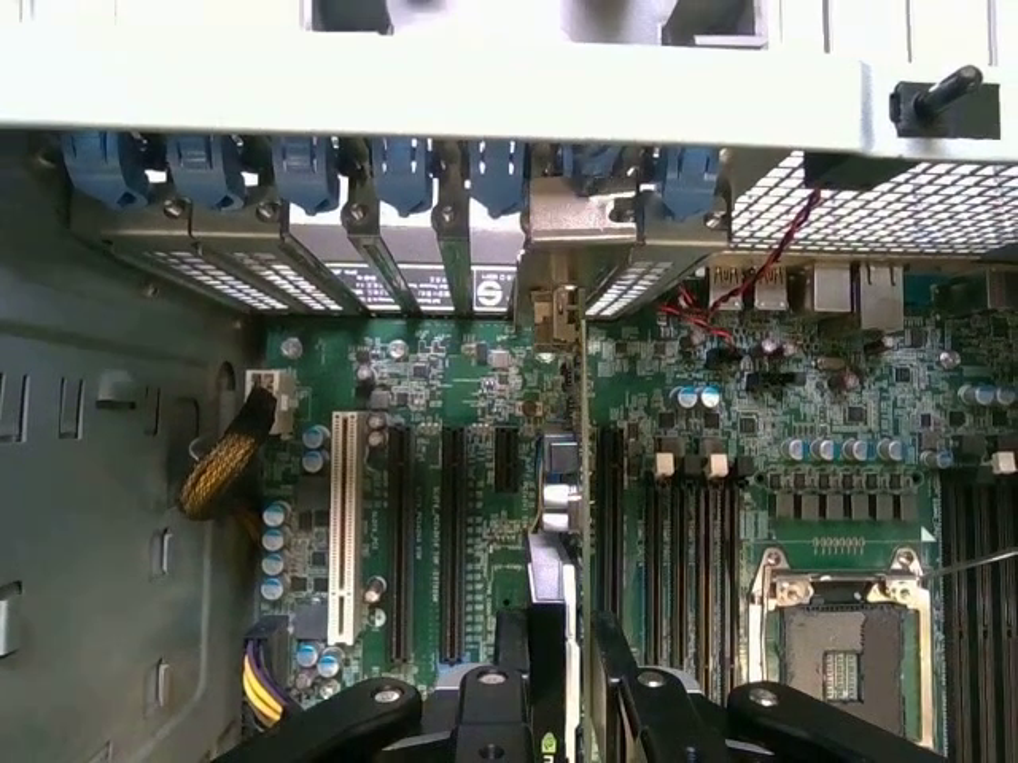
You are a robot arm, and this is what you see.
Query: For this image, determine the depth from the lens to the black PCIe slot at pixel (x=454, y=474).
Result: about 24.6 cm
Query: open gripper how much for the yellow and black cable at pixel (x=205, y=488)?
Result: about 1.1 cm
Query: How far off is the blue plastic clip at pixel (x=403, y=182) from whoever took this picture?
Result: about 12.9 cm
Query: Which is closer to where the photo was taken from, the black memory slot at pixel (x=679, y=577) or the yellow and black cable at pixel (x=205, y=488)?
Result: the yellow and black cable
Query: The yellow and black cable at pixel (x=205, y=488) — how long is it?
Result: about 4.4 cm
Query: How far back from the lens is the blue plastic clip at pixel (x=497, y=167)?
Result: about 12.9 cm
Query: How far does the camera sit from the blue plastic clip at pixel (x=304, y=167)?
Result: about 12.7 cm
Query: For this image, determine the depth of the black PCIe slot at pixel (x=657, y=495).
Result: about 24.8 cm
